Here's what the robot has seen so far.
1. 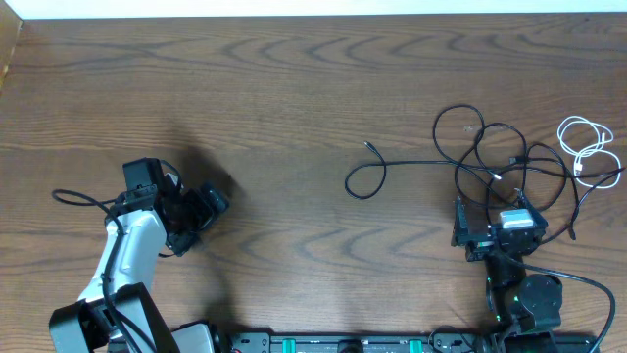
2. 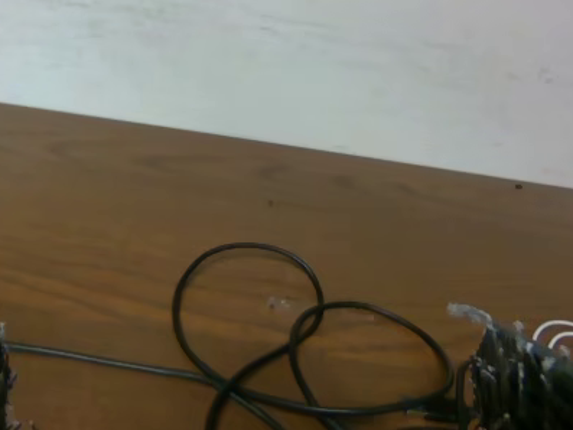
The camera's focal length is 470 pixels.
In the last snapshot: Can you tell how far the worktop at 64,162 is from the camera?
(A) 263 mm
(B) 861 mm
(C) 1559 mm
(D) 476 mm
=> (D)
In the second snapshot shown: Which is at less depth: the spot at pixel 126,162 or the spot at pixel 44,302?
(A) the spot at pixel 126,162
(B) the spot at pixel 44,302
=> (B)
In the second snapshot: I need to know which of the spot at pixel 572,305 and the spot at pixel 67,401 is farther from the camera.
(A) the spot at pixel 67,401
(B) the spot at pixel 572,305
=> (B)
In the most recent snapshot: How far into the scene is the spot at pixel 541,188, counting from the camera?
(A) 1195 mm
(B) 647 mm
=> (B)
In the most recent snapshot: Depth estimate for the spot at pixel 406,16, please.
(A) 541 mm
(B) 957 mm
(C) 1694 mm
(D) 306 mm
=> (A)
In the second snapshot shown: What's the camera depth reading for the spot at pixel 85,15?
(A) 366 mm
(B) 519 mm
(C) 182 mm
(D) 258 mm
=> (B)
